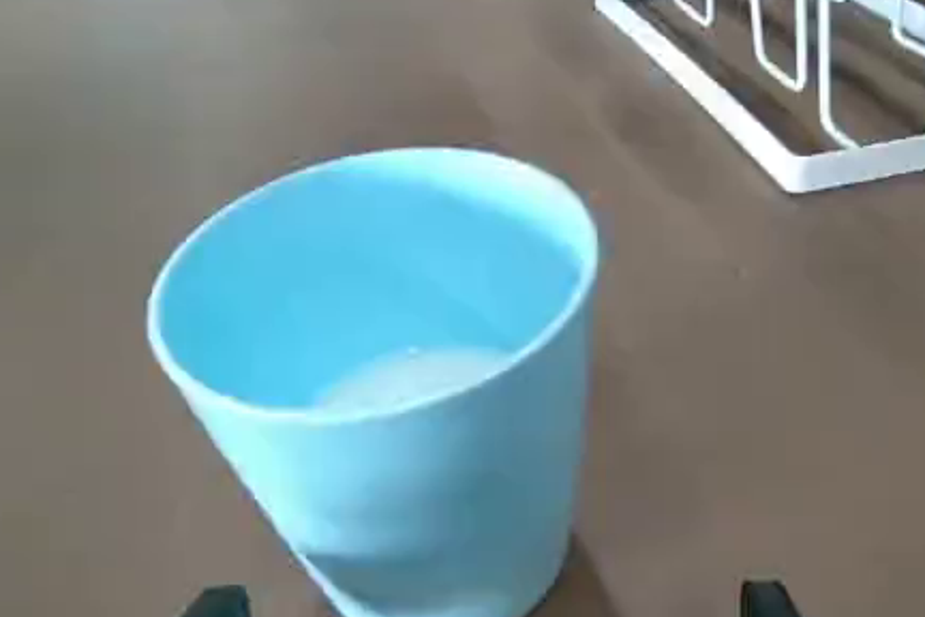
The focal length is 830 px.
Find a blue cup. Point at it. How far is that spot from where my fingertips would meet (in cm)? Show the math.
Where the fingertips would meet: pixel (503, 587), depth ~ 15.6 cm
Blue cup: pixel (371, 326), depth ~ 17.9 cm
Ahead = object depth - fingertip depth = 17.9 - 15.6 = 2.3 cm
Right of the fingertips ~ -3.0 cm
Down from the fingertips ~ -4.8 cm
Straight-line distance = sqrt(ahead**2 + right**2 + down**2) = sqrt(2.3**2 + (-3.0)**2 + (-4.8)**2) = 6.1 cm
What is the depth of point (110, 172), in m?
0.354
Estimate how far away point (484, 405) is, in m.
0.124
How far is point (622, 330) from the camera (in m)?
0.250
